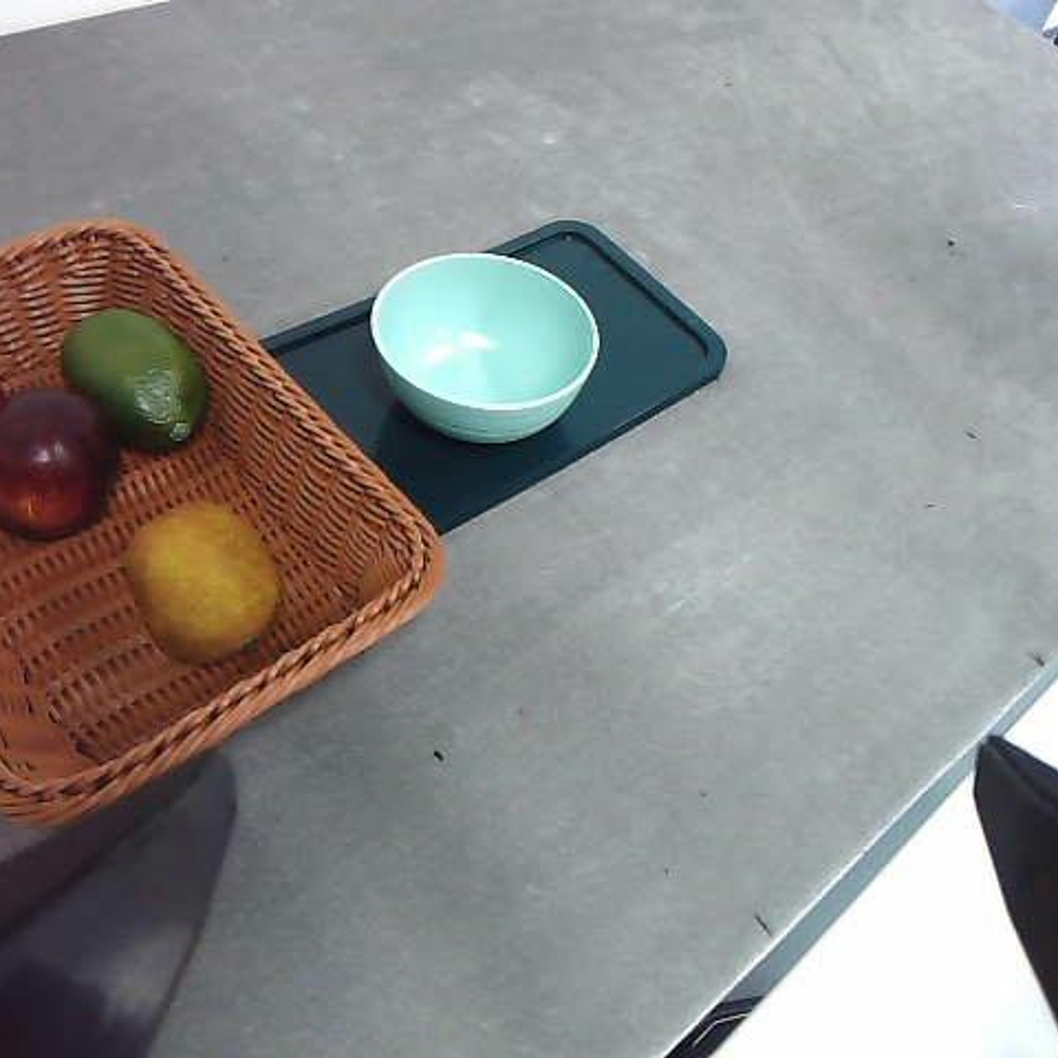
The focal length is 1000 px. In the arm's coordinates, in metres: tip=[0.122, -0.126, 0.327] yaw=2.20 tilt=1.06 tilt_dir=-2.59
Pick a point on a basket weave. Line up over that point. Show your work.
Basket weave: at (27, 660)
Where the gripper would land: below the image
Error right in the image ≈ -0.216 m
Error up in the image ≈ 0.179 m
Image right, in the arm's axes = (cos(yaw), sin(yaw)) = (cos(2.20), sin(2.20)) = (-0.589, 0.808)
Image up, in the arm's axes = (-sin(yaw), cos(yaw)) = (-0.808, -0.589)
Move = error right × image right + error up × image up = -0.216 × (-0.589, 0.808) + 0.179 × (-0.808, -0.589) = (-0.017, -0.280) m
Target = tip + move = (0.122, -0.126) + (-0.017, -0.280) = (0.105, -0.406) m
Distance to move = √((-0.017)² + (-0.280)²) = 0.281 m
Lined up to begin with (within 0.02 m)? 0.281 ≥ 0.02, so no
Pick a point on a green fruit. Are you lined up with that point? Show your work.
Green fruit: at (124, 358)
Where the gripper would land: below the image
Error right in the image ≈ -0.202 m
Error up in the image ≈ 0.309 m
Image right, in the arm's axes = (cos(yaw), sin(yaw)) = (cos(2.20), sin(2.20)) = (-0.589, 0.808)
Image up, in the arm's axes = (-sin(yaw), cos(yaw)) = (-0.808, -0.589)
Move = error right × image right + error up × image up = -0.202 × (-0.589, 0.808) + 0.309 × (-0.808, -0.589) = (-0.131, -0.345) m
Target = tip + move = (0.122, -0.126) + (-0.131, -0.345) = (-0.009, -0.471) m
Distance to move = √((-0.131)² + (-0.345)²) = 0.369 m
Lined up (within 0.02 m)? 0.369 ≥ 0.02, so no
